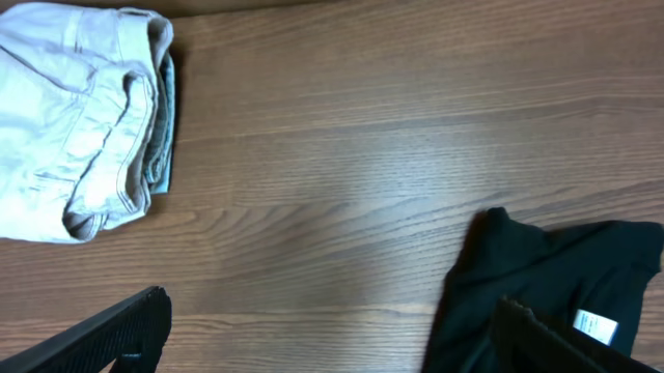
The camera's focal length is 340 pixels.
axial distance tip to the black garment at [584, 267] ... 21 cm.
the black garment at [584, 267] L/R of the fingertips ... Right.
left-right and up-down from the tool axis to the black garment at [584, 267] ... 27 cm to the right, 16 cm down.
